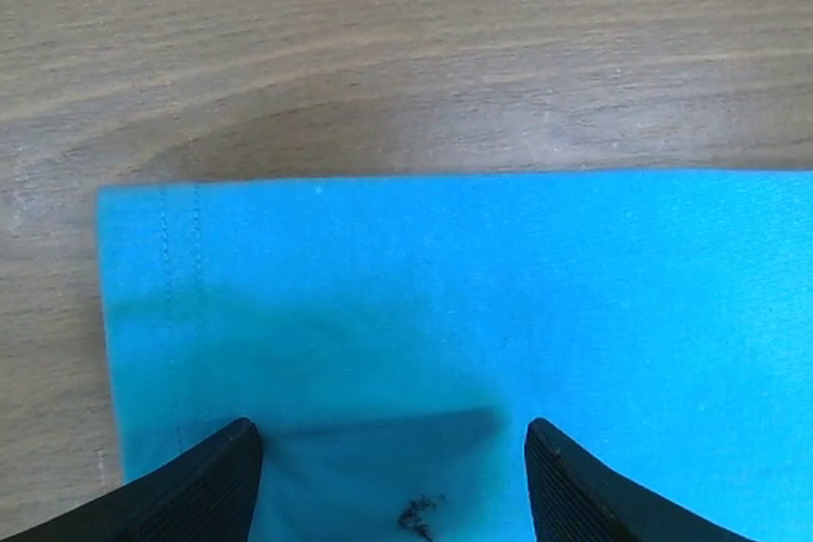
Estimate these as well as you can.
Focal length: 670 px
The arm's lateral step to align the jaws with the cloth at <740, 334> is 0.091 metres to the right.
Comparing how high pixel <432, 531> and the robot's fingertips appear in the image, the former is lower.
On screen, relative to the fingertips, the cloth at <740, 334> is higher.
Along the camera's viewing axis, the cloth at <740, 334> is 0.173 metres out.
